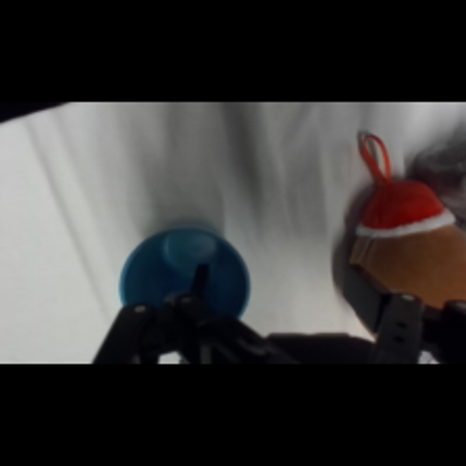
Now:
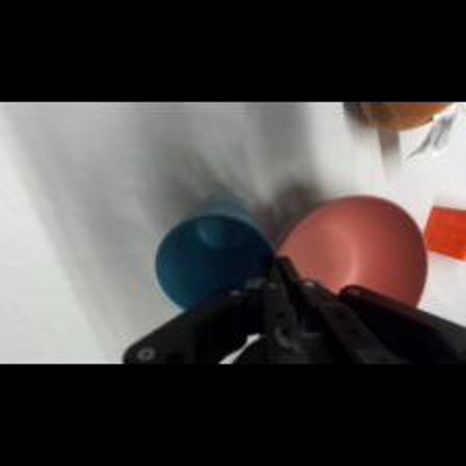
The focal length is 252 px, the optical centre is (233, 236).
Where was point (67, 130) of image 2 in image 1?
[51, 314]
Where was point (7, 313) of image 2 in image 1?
out of view
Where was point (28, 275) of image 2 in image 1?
out of view
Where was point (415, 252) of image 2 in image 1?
out of view
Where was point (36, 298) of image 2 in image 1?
out of view
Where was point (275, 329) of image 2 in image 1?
on the gripper
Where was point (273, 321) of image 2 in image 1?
on the gripper
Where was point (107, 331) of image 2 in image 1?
out of view
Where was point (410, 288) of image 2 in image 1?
out of view
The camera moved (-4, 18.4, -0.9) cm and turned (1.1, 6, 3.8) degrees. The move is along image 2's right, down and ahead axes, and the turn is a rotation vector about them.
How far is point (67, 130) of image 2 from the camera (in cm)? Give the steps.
In image 1: (51, 314)
Lens distortion: small
With the camera's turn undone = (51, 314) rotated by (-1.1, -6, -3.8) degrees = (12, 340)
Disparity in y = 340 - 130 = 210 px
Pixels from centre = 340 - 236 = 104 px
Depth = (focal length · move down - pixels from centre · move ahead) / disparity = (252 · 18.4 - 104 · (-0.9)) / 210 = (4636.8 - (-93.6)) / 210 = 4730.4 / 210 = 22.5 cm
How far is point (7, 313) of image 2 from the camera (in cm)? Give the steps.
In image 1: out of view, so can't triangulate
Estimated depth ≈ 24.6 cm
